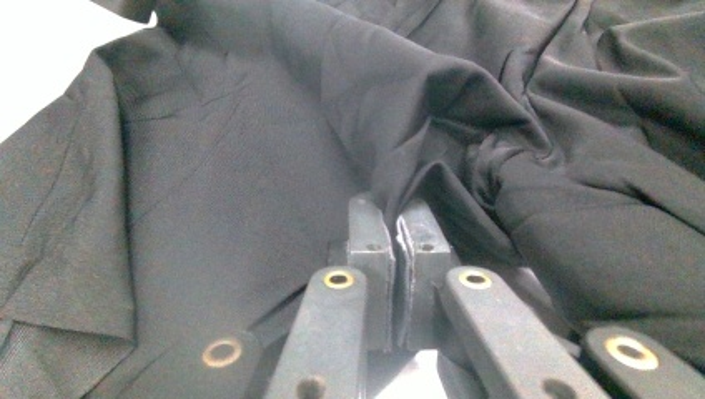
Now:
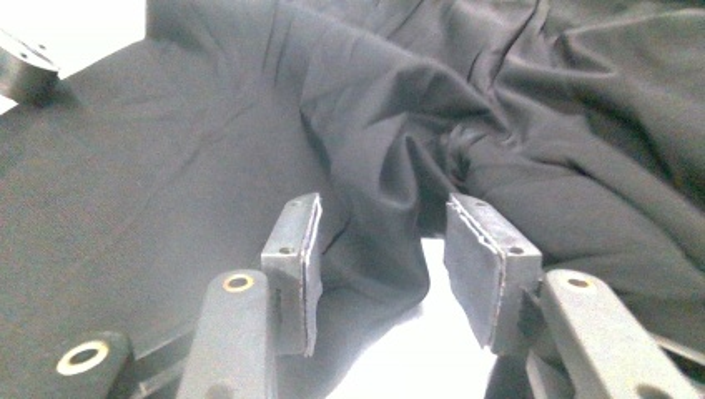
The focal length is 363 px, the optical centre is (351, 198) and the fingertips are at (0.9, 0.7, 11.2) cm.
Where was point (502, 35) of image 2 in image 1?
[538, 32]
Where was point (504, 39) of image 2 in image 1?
[540, 36]
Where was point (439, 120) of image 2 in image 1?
[468, 128]
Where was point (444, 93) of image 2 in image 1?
[479, 99]
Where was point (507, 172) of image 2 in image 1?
[550, 196]
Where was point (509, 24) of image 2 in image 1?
[546, 18]
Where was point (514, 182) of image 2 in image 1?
[558, 209]
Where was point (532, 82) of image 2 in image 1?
[574, 87]
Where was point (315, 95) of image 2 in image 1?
[334, 99]
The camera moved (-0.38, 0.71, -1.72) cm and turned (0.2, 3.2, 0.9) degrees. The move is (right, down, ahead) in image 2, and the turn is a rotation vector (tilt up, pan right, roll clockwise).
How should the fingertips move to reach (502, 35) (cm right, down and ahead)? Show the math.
Match in image 1: (538, 32)
Lens distortion: small
Without the rotation = (538, 32) rotated by (-0.2, -3.2, -0.9) degrees = (510, 35)
Parallax in x = 510 - 502 = 8 px, too small to triangulate
Depth ≈ 17.2 cm
Right of the camera = (x - centre x) × depth / focal length = (502 - 351) × 17.2 / 363 = 7.2 cm
Down from the camera = (y - centre y) × depth / focal length = (35 - 198) × 17.2 / 363 = -7.7 cm
From the fingertips = (right, down, depth) - fingertips = (7.2, -7.7, 17.2) - (0.9, 0.7, 11.2) = (6.3, -8.4, 6.0) cm
Between the fingers? no
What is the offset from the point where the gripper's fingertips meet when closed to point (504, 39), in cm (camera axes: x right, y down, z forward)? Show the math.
Match in image 1: (540, 36)
Lens distortion: small
Without the rotation = (540, 36) rotated by (-0.2, -3.2, -0.9) degrees = (512, 39)
Parallax in x = 512 - 504 = 8 px, too small to triangulate
Depth ≈ 17.1 cm
Right of the camera = (x - centre x) × depth / focal length = (504 - 351) × 17.1 / 363 = 7.2 cm
Down from the camera = (y - centre y) × depth / focal length = (39 - 198) × 17.1 / 363 = -7.5 cm
From the fingertips = (right, down, depth) - fingertips = (7.2, -7.5, 17.1) - (0.9, 0.7, 11.2) = (6.3, -8.2, 5.9) cm
Between the fingers? no
